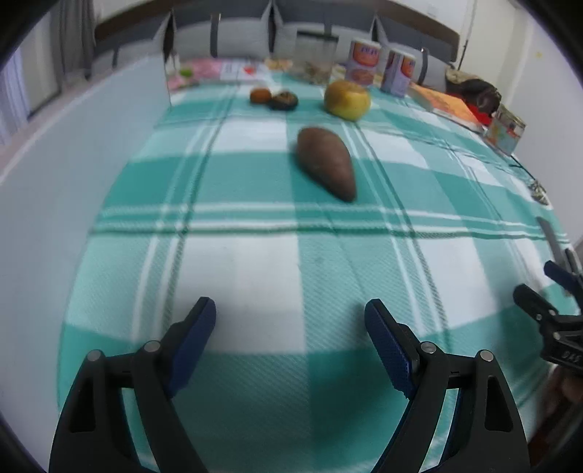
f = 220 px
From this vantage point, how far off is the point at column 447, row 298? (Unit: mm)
Estimated at 127 mm.
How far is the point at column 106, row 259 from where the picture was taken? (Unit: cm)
Somewhere near 12.6 cm.
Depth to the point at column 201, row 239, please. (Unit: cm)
About 14.3 cm.
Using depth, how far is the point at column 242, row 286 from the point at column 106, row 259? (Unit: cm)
Around 10.9 cm.
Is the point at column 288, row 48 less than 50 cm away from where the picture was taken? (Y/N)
N
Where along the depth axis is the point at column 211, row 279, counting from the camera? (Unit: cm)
It's about 12.7 cm away.
